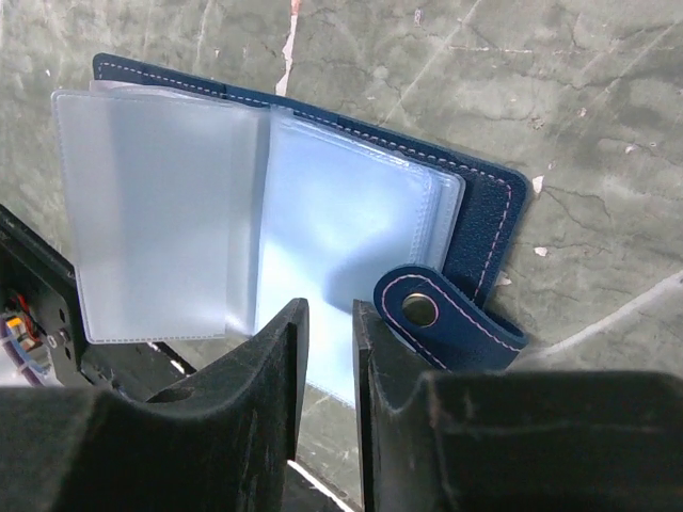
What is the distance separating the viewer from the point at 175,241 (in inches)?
6.53

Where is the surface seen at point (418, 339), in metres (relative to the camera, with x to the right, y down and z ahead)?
(0.024, 0.025, 0.140)

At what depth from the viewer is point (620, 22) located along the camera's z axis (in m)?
0.094

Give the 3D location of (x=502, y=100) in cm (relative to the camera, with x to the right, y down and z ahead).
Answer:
(3.9, -3.8, 11.2)

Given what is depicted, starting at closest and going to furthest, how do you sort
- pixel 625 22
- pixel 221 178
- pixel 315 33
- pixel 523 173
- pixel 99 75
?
1. pixel 625 22
2. pixel 523 173
3. pixel 315 33
4. pixel 221 178
5. pixel 99 75

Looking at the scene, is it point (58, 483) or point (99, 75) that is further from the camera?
point (99, 75)

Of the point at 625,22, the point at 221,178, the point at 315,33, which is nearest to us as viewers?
the point at 625,22

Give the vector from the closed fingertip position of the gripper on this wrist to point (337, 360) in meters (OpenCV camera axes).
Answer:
(0.002, 0.019, 0.017)

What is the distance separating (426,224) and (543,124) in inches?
1.52

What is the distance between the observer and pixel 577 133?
4.14 inches

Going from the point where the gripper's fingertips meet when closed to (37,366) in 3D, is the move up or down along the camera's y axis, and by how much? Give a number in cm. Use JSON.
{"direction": "down", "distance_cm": 7.5}

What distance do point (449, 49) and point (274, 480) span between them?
0.349ft

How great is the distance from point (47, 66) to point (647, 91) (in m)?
0.255

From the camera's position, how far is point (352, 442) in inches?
7.56

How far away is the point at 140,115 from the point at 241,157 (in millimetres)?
33

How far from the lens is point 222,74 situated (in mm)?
162

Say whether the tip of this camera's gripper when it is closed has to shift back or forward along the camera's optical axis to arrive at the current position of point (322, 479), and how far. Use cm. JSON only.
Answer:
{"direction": "forward", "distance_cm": 6.5}

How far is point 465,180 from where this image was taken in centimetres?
12.1

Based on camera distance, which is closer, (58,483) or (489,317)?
(58,483)

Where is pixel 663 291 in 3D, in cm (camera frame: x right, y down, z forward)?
(7.5, 0.8, 10.6)

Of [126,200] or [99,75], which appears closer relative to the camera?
[126,200]

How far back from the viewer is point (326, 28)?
13.3 cm

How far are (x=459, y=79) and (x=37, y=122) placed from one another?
0.241m

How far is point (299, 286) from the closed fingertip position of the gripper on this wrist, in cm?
2.0

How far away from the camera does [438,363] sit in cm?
13.9

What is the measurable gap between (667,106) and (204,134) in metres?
0.126

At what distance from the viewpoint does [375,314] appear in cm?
13.1
